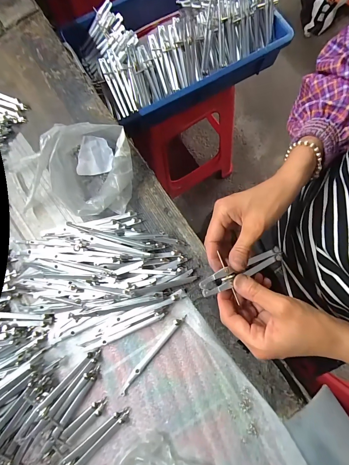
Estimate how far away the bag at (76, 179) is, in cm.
34.7
